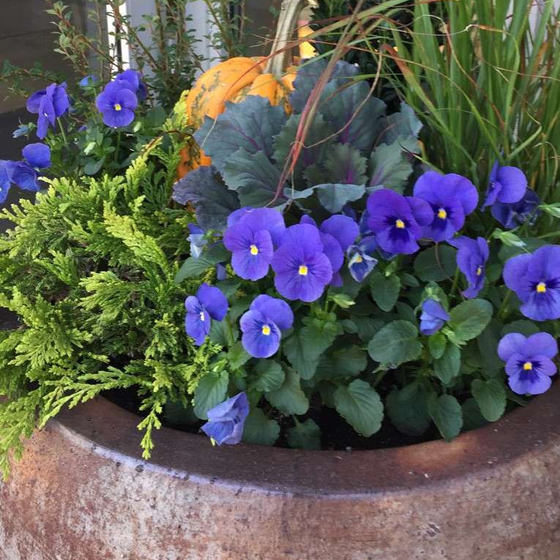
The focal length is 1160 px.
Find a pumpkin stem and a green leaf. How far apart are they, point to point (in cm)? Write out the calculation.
Pumpkin stem: at (286, 28), depth ≈ 111.2 cm
Green leaf: at (241, 129), depth ≈ 100.2 cm
Difference in the image plane ≈ 11.3 cm
Depth difference = 111.2 - 100.2 = 11.0 cm
Total distance = sqrt(difference in the image plane^2 + depth difference^2) = sqrt(11.3^2 + 11.0^2) = 15.8 cm
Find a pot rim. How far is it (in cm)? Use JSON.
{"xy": [362, 465], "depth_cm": 86.4}
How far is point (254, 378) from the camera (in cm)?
92.3
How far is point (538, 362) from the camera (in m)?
0.904
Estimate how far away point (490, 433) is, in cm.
89.9
